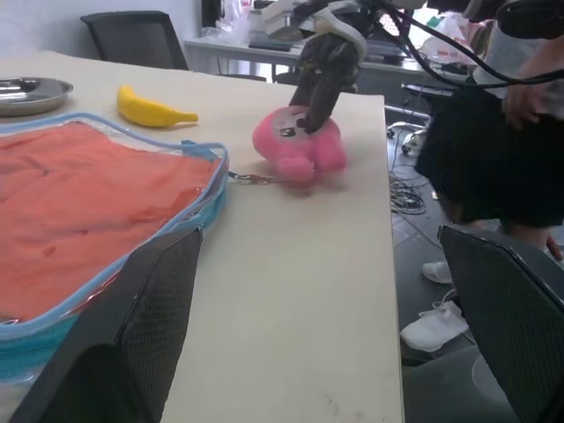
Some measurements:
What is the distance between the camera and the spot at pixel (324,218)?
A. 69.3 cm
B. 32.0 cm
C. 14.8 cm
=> B. 32.0 cm
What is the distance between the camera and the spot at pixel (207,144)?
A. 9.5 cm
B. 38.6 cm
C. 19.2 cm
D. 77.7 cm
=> B. 38.6 cm
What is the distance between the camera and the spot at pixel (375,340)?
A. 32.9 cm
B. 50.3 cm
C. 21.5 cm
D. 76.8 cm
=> C. 21.5 cm
